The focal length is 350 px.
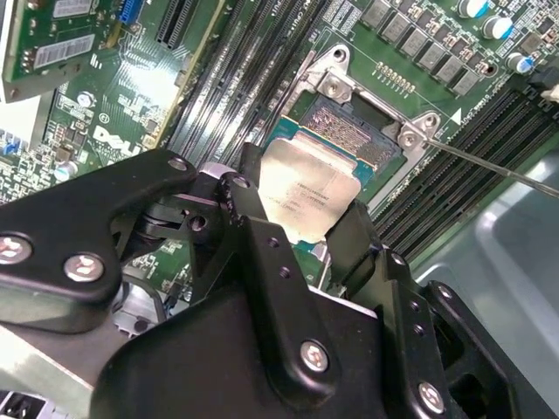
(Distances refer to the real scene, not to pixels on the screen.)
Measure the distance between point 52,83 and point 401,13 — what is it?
0.142 metres

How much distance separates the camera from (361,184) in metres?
0.146

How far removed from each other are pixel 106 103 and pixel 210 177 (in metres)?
0.094

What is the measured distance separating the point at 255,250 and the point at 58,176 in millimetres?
160

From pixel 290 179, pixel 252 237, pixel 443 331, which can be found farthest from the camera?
pixel 290 179

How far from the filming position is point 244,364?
61 millimetres

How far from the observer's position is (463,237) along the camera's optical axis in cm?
20.3

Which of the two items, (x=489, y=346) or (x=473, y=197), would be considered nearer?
(x=489, y=346)

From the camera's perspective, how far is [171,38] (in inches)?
5.75

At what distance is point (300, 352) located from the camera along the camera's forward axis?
60 millimetres

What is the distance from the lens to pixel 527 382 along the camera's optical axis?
88 mm

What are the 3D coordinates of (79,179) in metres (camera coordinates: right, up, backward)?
(-0.045, 0.006, -0.078)

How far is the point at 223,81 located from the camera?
16.3cm

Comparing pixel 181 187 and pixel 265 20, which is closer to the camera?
pixel 181 187

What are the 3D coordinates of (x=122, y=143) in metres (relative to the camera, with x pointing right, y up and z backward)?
(-0.084, 0.034, -0.185)

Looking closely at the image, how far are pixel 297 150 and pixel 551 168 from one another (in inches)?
5.56

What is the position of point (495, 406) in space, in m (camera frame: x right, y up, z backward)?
(0.053, -0.048, -0.083)

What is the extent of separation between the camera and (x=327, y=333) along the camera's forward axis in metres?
0.067

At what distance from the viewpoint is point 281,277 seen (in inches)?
2.99

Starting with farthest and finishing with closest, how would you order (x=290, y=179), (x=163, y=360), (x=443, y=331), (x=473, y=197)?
(x=473, y=197)
(x=290, y=179)
(x=443, y=331)
(x=163, y=360)

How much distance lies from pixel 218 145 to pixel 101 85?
0.207 feet

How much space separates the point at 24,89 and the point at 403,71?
0.496 ft

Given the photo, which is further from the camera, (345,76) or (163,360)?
(345,76)
